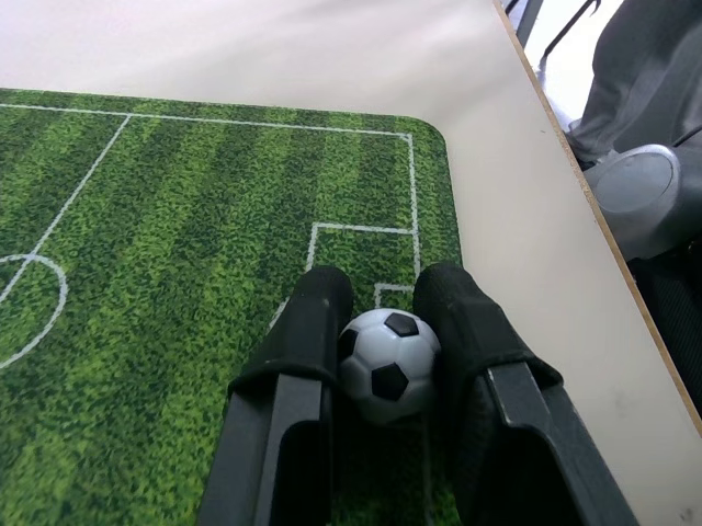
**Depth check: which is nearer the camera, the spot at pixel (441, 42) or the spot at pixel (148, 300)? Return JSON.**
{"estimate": "spot at pixel (148, 300)"}

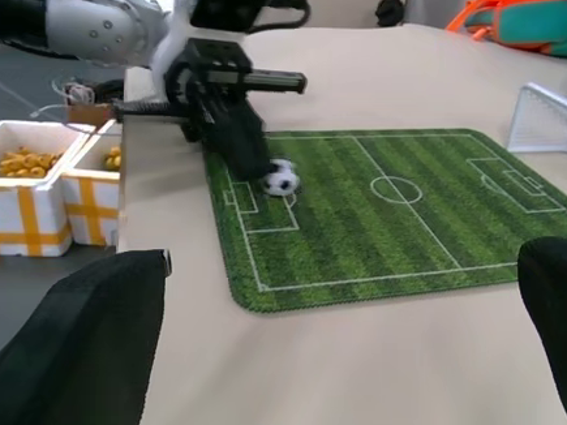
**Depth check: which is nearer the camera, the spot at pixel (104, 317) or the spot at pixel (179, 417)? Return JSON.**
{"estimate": "spot at pixel (104, 317)"}

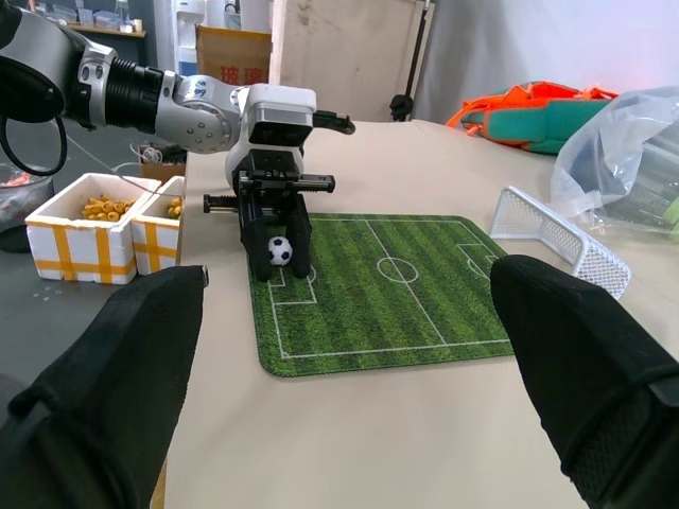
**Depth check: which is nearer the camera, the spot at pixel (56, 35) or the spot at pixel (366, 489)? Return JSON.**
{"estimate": "spot at pixel (366, 489)"}

